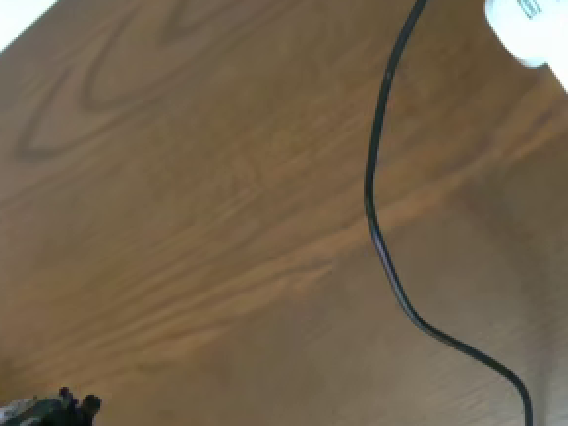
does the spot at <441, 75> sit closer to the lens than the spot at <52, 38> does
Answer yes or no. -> Yes.
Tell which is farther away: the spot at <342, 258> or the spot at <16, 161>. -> I'd go with the spot at <16, 161>.
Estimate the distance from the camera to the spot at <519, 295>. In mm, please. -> Looks like 402 mm.
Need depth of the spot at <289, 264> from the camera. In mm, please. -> About 495 mm.
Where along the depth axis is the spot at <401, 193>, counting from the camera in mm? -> Maybe 449 mm.
